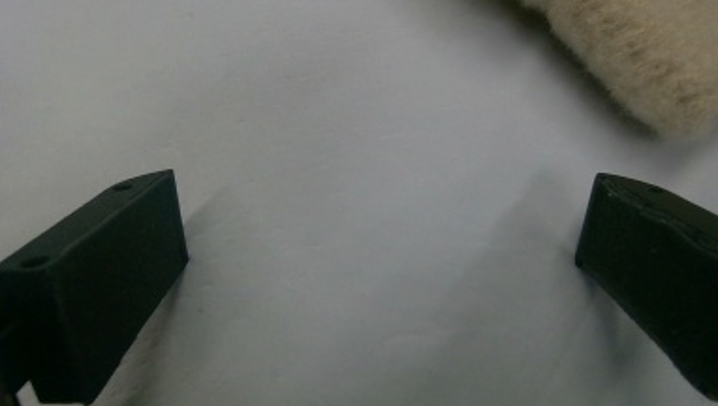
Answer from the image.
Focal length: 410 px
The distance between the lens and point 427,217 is 10.3cm.
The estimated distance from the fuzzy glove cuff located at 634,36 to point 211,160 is 11.3cm.
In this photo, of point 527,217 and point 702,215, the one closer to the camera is point 702,215.
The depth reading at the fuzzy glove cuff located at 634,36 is 10.2cm.
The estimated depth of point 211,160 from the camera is 10.7cm.
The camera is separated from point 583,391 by 8.8cm.
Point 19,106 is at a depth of 11.1cm.
